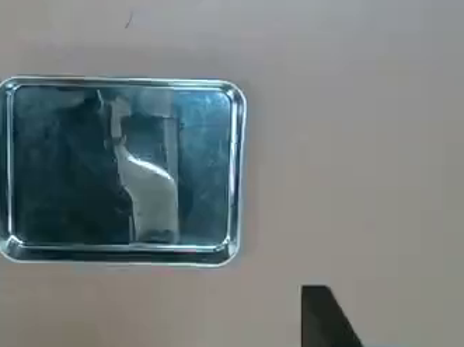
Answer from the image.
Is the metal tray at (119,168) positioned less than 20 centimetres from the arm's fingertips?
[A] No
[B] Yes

A

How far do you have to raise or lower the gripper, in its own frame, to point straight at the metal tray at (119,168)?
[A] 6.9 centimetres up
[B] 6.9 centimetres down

B

